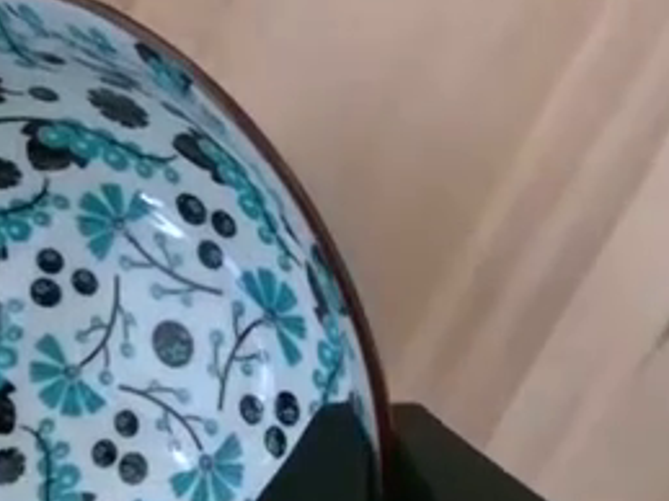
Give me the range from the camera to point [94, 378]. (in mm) Around 160 millimeters.
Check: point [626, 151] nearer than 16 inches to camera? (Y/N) Y.
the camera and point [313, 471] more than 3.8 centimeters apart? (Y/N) Y.
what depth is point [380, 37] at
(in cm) Around 17.8 centimeters.
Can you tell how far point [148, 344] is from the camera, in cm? Around 15.7 centimeters.
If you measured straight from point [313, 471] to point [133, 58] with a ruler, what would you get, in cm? Around 6.3 centimeters.
